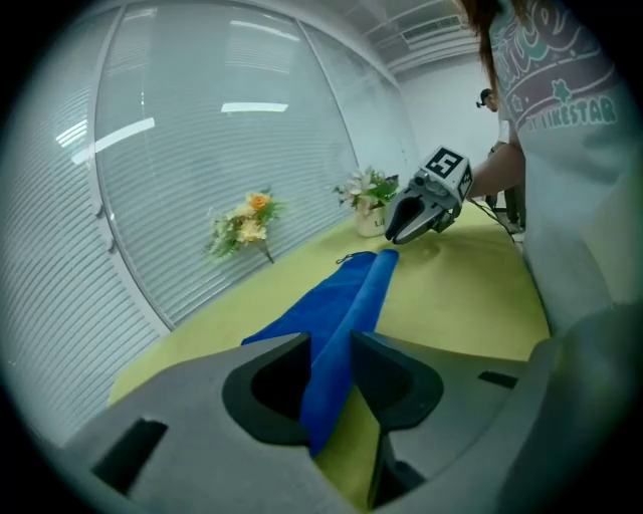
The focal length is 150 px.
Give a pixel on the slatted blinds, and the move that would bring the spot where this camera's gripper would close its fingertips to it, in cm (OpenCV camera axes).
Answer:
(200, 151), offset (-37.7, -36.6, 20.4)

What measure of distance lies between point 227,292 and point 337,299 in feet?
1.121

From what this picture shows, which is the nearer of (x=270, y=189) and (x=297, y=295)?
(x=297, y=295)

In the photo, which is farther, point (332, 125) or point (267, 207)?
point (332, 125)

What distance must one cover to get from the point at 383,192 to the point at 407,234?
7.14 inches

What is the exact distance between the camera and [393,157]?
117.4cm

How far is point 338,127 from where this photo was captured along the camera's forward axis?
0.678 meters

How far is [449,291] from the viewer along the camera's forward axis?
0.558 ft

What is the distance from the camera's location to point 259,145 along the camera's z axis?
0.435 meters

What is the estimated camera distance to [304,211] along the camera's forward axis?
0.587 m

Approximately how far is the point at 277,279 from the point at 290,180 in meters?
0.389

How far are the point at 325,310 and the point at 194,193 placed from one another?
462mm

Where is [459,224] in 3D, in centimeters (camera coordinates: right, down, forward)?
(34.9, -8.6, 31.8)

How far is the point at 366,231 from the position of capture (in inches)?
16.65

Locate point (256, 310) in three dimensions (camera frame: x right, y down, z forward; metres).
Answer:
(-0.136, 0.105, 0.272)

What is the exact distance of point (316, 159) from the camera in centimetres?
60.5

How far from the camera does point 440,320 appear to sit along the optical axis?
142 millimetres

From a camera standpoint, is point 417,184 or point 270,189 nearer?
point 417,184
